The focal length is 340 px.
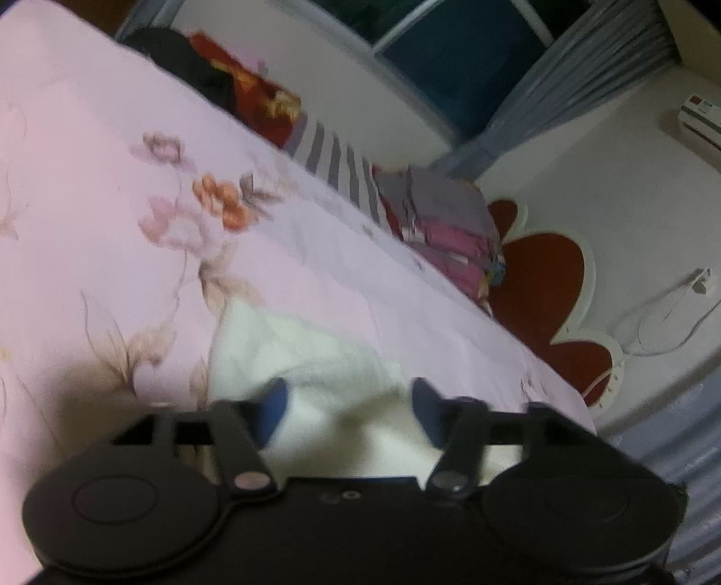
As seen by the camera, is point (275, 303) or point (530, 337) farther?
point (530, 337)

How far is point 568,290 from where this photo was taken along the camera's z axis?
1.314 metres

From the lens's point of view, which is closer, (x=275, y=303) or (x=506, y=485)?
(x=506, y=485)

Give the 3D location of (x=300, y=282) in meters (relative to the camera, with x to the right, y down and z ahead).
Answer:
(-0.039, -0.018, 0.250)

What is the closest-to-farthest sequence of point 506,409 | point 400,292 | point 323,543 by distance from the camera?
point 323,543, point 400,292, point 506,409

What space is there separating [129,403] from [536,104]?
2.117 metres

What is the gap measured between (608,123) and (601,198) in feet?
2.279

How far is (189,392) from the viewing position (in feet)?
0.480

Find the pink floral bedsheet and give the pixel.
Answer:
(113,180)

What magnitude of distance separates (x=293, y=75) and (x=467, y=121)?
102.1 cm

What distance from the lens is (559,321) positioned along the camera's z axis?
1.293 m

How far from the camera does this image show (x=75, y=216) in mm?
134

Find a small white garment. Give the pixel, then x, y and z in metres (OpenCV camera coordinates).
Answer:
[293, 351], at (-0.037, 0.029, 0.208)

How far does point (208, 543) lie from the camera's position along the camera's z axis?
41 millimetres

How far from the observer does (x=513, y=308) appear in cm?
151.4

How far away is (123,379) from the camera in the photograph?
0.123 m

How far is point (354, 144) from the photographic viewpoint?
1.714 meters

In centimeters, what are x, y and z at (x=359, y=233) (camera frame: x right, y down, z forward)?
(0.8, -8.4, 37.8)

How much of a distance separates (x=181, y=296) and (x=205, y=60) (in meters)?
0.946

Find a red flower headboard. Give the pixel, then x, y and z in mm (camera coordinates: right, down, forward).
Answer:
[541,279], at (923, -131, 1453)
